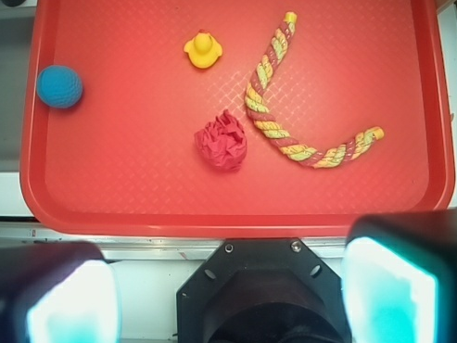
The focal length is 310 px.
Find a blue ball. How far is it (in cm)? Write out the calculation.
Location: (60, 86)
Edges: (37, 87), (82, 87)
Apparent size = 82 - 37 = 45 px
Real size ≈ 3.9 cm
Distance from the camera = focal length × real size / apparent size = 310 × 3.9 / 45 = 26.9 cm
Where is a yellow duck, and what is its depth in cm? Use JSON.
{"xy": [202, 50], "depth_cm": 28.4}
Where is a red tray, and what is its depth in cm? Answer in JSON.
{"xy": [230, 215], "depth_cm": 28.0}
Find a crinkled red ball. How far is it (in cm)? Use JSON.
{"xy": [222, 142], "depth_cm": 25.8}
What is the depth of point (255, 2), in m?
0.302
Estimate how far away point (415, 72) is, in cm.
29.5
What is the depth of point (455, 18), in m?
0.307
